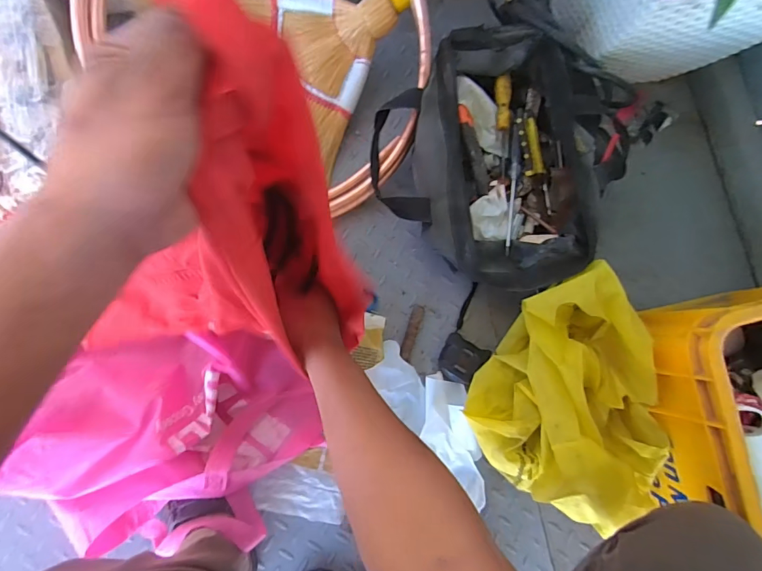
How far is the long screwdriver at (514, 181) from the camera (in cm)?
62.5
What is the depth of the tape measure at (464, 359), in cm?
65.3
